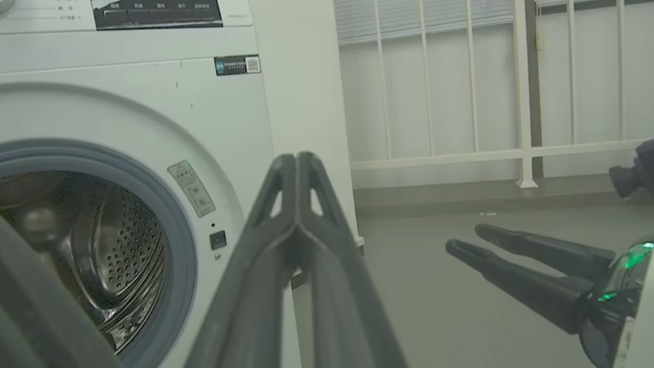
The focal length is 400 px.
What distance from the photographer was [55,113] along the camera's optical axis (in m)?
0.403

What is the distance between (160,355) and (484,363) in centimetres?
73.1

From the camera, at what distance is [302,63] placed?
47.39 inches

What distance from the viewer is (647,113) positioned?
1758 mm

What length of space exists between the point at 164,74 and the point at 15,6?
15.8cm

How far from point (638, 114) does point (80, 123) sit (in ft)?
6.989

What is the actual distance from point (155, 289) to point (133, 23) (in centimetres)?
34.4

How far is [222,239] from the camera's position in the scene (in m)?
0.540

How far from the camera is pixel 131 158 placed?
0.458 metres

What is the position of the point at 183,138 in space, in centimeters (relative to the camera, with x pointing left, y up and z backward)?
(18.1, 5.6, -48.9)

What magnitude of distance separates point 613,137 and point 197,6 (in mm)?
1976

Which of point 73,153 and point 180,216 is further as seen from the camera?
point 180,216

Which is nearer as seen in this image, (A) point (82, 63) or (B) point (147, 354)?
(A) point (82, 63)

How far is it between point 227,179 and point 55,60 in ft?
0.789

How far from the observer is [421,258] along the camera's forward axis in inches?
55.75

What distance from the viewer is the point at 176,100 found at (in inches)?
18.24

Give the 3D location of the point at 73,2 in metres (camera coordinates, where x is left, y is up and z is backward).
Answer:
(0.270, 0.191, -0.387)

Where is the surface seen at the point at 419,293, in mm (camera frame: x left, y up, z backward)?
(-270, -322, -1240)

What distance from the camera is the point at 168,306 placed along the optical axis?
531 millimetres

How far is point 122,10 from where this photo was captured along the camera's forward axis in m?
0.414
